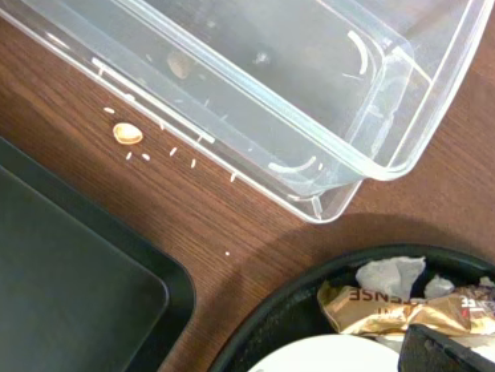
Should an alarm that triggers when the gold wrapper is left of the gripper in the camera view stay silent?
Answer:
yes
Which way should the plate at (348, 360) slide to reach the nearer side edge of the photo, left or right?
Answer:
right
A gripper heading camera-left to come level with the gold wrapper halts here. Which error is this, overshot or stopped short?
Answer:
overshot
